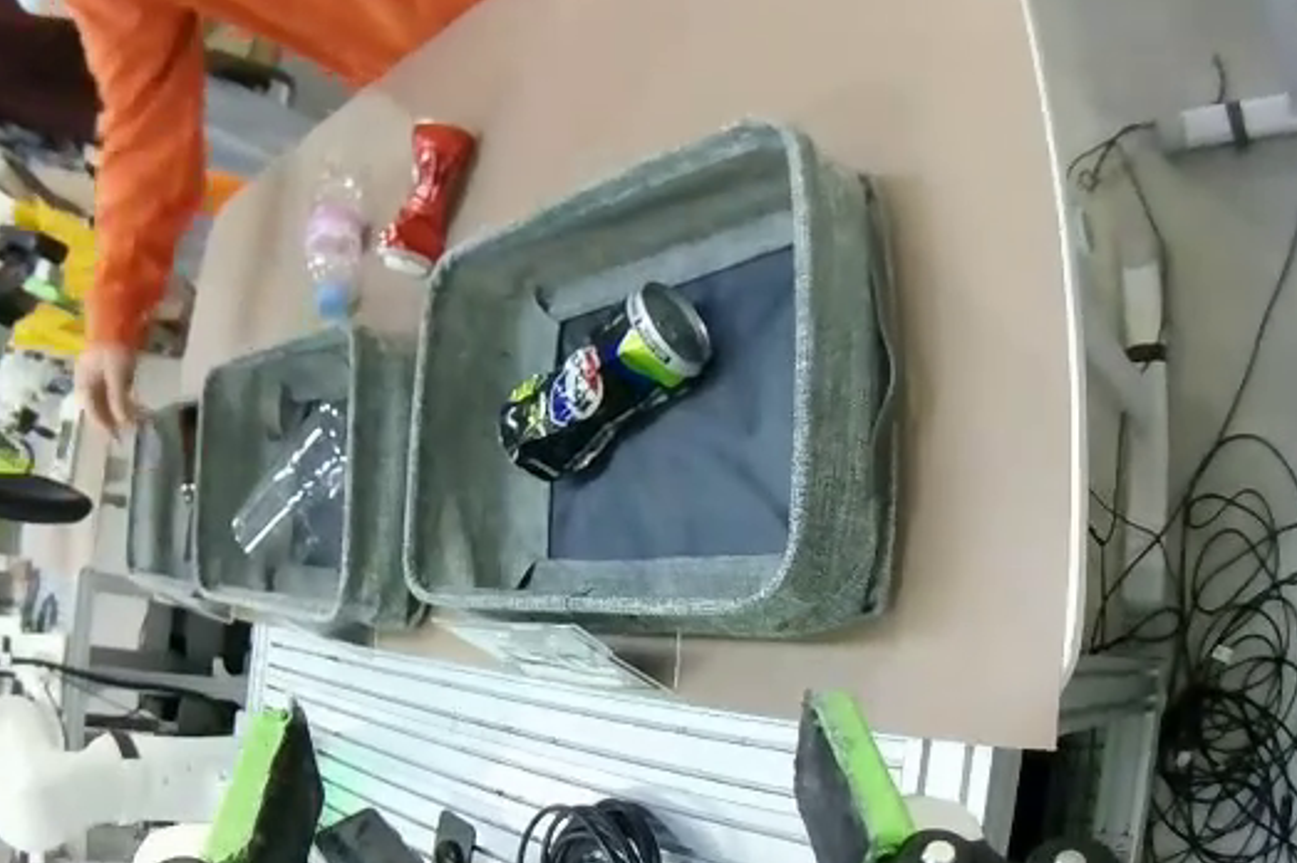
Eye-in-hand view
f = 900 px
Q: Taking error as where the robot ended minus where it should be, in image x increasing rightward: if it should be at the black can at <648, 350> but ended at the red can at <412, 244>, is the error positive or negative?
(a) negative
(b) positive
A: (a) negative
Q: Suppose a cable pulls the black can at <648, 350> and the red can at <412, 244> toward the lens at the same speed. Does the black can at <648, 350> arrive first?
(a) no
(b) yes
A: (b) yes
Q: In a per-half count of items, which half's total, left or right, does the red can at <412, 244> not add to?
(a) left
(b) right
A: (b) right
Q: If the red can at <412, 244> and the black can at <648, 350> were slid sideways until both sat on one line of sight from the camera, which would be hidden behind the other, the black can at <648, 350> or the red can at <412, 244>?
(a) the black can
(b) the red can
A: (b) the red can
